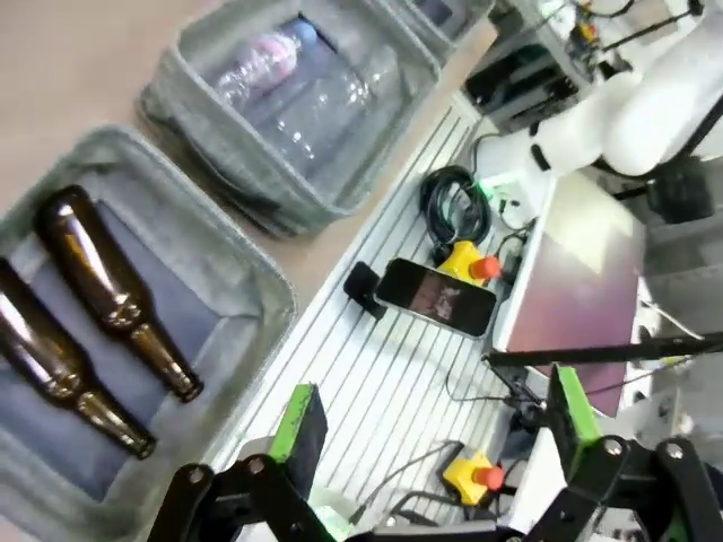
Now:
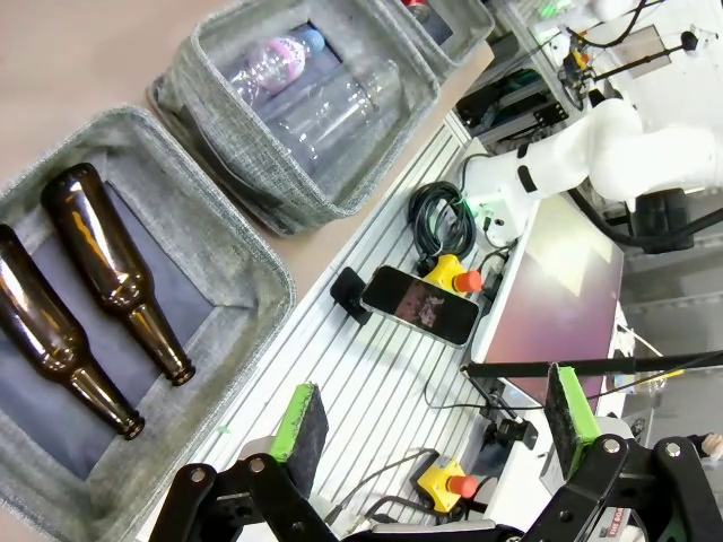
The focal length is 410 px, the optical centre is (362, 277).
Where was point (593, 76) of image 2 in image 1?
[601, 47]
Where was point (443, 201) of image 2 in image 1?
[455, 185]
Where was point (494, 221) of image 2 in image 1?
[509, 203]
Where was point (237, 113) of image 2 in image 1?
[224, 119]
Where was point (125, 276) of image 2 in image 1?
[124, 296]
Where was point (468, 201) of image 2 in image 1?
[481, 184]
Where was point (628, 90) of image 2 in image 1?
[638, 60]
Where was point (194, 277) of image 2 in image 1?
[197, 289]
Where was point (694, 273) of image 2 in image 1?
[716, 241]
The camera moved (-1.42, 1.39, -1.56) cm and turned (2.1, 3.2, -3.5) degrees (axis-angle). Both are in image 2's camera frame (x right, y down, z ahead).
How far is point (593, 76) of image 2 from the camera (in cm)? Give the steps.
Same point in image 1: (601, 47)
Lens distortion: too large to triangulate
Depth ≈ 171.0 cm
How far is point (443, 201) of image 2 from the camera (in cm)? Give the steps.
Same point in image 1: (455, 185)
Lens distortion: small
Without the rotation = (455, 185) rotated by (-2.1, -3.2, 3.5) degrees = (435, 207)
Disparity in x = 435 - 443 = -8 px, too small to triangulate
Depth ≈ 78.5 cm
